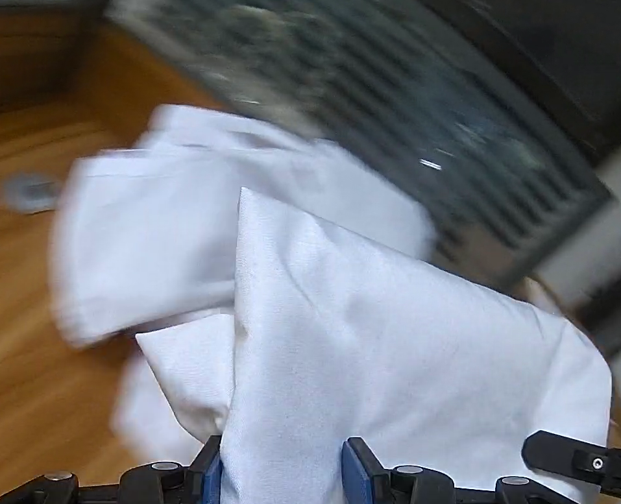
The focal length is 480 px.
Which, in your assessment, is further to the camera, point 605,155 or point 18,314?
point 605,155

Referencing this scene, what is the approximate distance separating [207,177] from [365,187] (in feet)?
0.50

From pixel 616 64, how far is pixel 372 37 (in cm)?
115.9

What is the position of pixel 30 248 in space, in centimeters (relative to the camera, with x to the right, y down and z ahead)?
(-25.8, -1.1, 39.5)

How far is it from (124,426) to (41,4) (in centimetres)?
46.7

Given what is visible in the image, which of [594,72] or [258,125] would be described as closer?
[258,125]

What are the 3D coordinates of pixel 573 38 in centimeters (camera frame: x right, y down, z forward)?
(77.6, -66.4, 118.5)

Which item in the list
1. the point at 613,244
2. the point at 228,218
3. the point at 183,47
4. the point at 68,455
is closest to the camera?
the point at 68,455

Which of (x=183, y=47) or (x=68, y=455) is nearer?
(x=68, y=455)

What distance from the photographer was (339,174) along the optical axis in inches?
18.15

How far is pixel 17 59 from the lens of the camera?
46.4 cm

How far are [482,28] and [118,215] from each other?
128.2 centimetres

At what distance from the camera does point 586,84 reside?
122.4 cm

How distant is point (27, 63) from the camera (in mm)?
483

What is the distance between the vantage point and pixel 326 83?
0.51 meters

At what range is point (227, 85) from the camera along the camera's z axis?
1.805 feet

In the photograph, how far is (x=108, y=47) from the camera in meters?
0.56

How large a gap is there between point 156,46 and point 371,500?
0.59 m

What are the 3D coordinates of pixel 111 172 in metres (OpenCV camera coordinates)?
(-0.182, -0.078, 0.420)

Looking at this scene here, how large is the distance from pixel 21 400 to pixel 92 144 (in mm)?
364

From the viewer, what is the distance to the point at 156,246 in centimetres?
37.3

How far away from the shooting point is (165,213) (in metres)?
0.39

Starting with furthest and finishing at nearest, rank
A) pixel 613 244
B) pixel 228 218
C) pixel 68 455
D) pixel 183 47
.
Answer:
pixel 613 244
pixel 183 47
pixel 228 218
pixel 68 455
